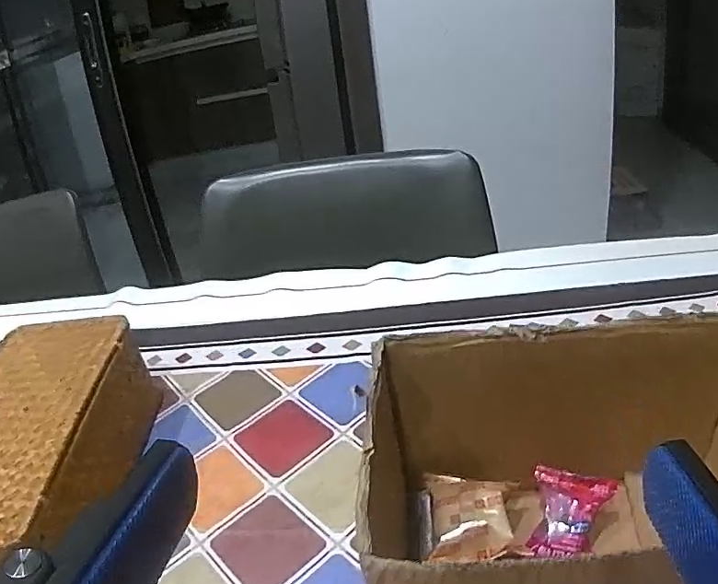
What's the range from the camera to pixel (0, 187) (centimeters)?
161.2 cm
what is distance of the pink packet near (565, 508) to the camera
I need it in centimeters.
32.7 cm
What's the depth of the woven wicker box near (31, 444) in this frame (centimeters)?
36.6 cm
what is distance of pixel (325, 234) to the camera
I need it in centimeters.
70.9 cm
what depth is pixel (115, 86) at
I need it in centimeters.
141.7 cm
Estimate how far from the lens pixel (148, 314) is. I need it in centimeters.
67.2 cm
